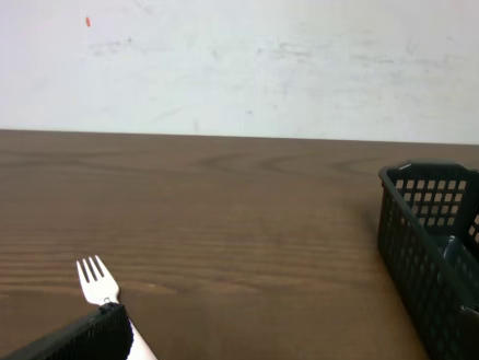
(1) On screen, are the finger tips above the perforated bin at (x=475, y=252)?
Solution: No.
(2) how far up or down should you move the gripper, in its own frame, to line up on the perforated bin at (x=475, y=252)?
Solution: 5.8 inches down.
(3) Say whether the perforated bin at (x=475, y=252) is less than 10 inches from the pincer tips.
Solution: No.
